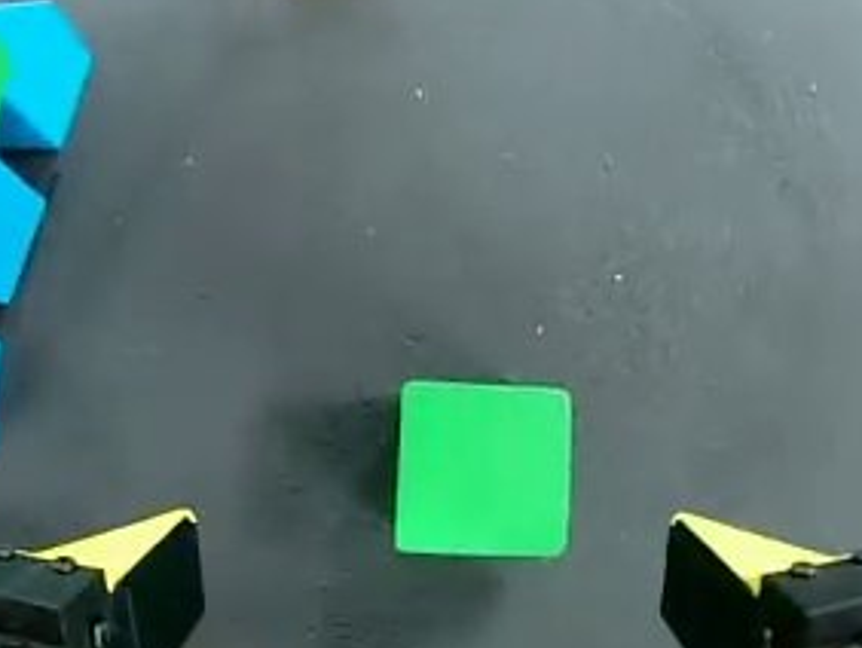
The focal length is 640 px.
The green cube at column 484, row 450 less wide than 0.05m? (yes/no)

Yes

